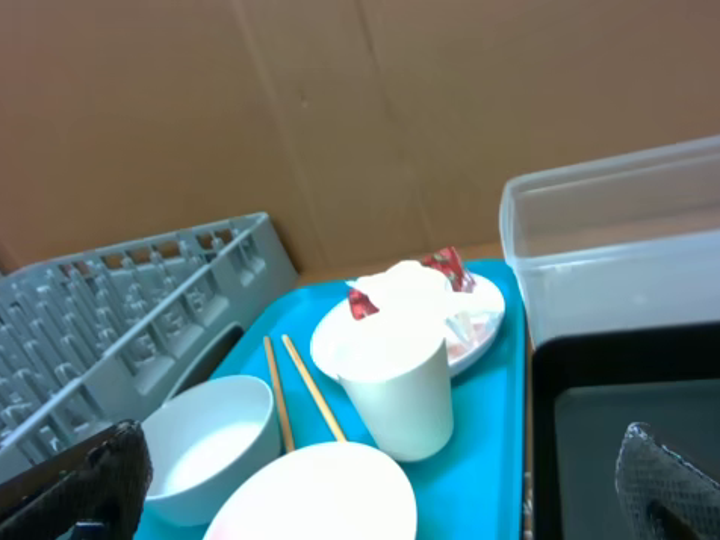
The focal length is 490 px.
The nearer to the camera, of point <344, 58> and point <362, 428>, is point <362, 428>.
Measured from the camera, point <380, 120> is 583 mm away.
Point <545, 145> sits 547 mm from the camera.
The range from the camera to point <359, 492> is 308 mm.
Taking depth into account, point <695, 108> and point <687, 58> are 52 mm apart.
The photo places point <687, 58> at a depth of 465 mm.
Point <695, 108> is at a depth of 485 mm.
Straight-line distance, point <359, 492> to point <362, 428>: 74 mm.
